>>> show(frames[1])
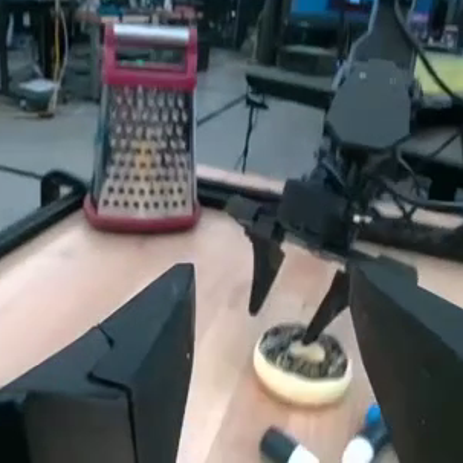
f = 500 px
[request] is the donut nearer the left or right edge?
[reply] Right.
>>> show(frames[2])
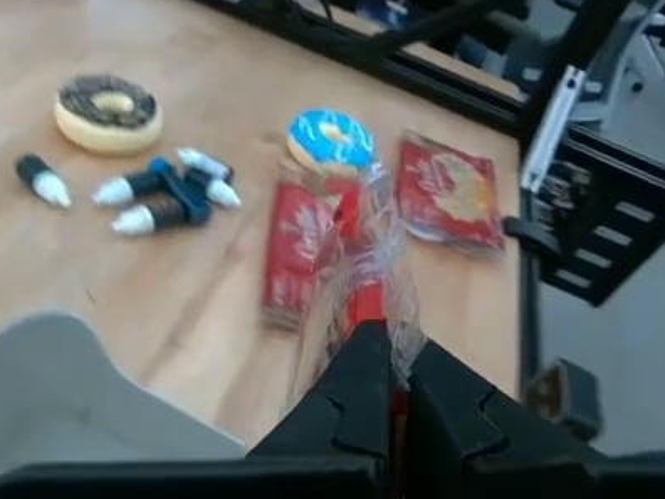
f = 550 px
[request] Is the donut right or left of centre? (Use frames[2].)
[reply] Left.
